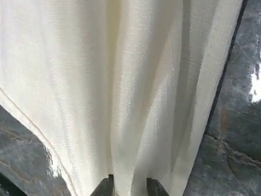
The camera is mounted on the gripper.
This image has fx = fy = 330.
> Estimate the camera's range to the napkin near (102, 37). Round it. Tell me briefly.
That's 17 centimeters.
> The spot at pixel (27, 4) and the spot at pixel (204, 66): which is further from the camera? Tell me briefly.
The spot at pixel (27, 4) is farther.
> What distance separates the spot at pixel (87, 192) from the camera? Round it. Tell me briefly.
21 centimeters or so.
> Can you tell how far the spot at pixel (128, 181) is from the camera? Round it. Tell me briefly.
Maybe 18 centimeters.
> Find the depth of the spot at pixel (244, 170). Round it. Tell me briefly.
13 centimeters or so.
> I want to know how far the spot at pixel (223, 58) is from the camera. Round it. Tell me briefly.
It's 13 centimeters away.
